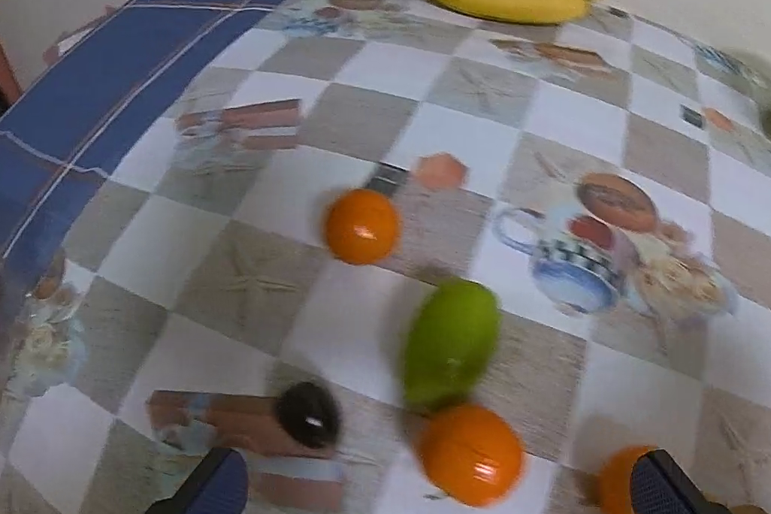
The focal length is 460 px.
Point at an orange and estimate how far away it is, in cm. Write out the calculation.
Pixel: (470, 452)
Endpoints: (443, 492), (498, 416)
Apparent size = sqrt((498 - 443)^2 + (492 - 416)^2) = 94 px
True size: about 3.4 cm
Distance = focal length * true size / apparent size = 460 * 3.4 / 94 = 16.6 cm
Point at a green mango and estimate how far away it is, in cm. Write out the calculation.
Pixel: (454, 330)
Endpoints: (408, 336), (490, 356)
Apparent size = sqrt((490 - 408)^2 + (356 - 336)^2) = 84 px
True size: about 3.4 cm
Distance = focal length * true size / apparent size = 460 * 3.4 / 84 = 18.6 cm
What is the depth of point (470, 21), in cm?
33.6
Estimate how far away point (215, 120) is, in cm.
26.9
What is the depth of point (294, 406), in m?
0.169
